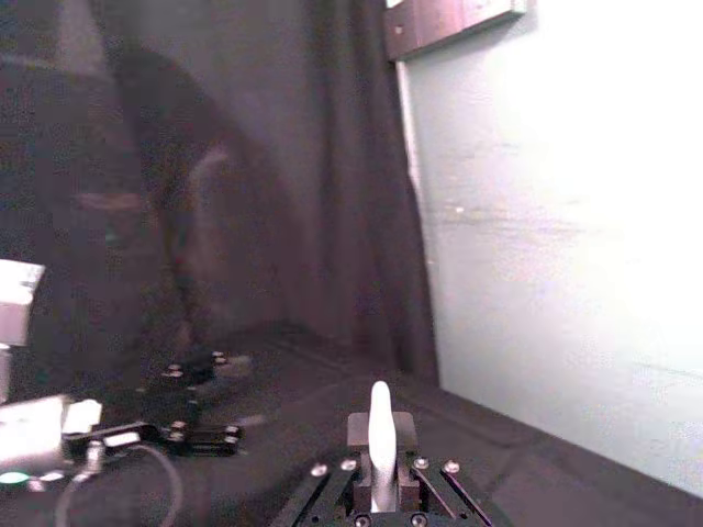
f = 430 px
[request] What's the depth to the surface at 98,192? Use centimeters. Round it.
[reply] About 71 centimetres
[request] The surface at 653,461 is how far from the camera? Use centimeters. Round it.
[reply] About 67 centimetres
[request] Has the surface at 78,340 got more than 200 centimetres of space between it and the camera? True or false?
[reply] False
[request] i need the depth for the surface at 605,20
Use centimeters. Round it.
[reply] About 57 centimetres
